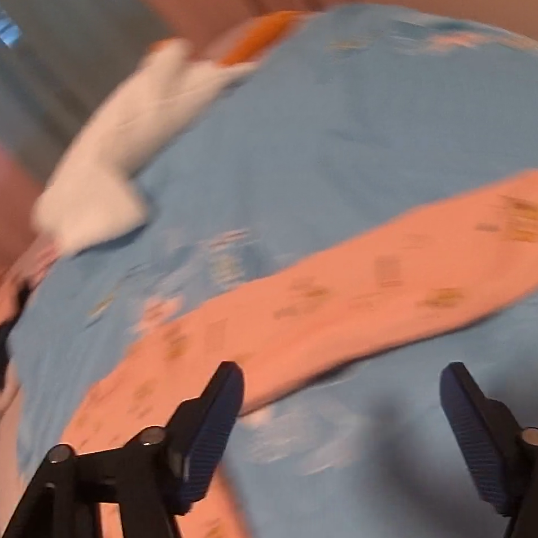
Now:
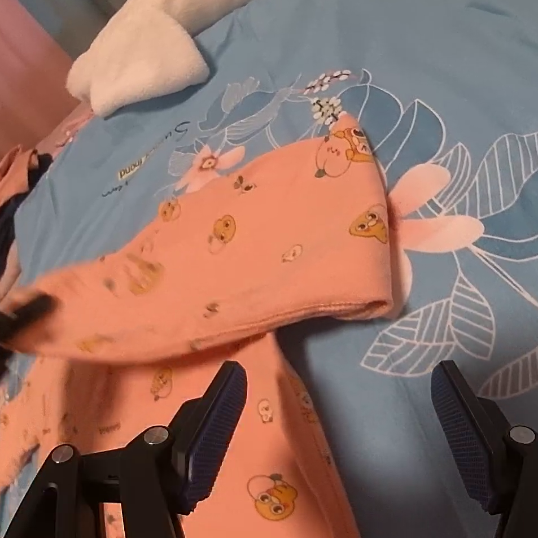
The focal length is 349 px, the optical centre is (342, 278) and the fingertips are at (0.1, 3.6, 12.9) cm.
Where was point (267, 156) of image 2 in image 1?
[196, 310]
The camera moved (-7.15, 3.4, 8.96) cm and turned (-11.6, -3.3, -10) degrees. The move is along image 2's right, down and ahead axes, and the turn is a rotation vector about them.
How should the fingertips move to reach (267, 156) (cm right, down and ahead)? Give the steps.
Match in image 1: (196, 310)
Lens distortion: too large to triangulate
Depth by eye ≈ 24.7 cm
Right of the camera ≈ -5.6 cm
Down from the camera ≈ -9.1 cm
Offset = (right, down, depth) - fingertips = (-5.6, -9.1, 24.7) - (0.1, 3.6, 12.9) = (-5.7, -12.7, 11.8) cm
If I closed now, would that point be between the fingertips? no
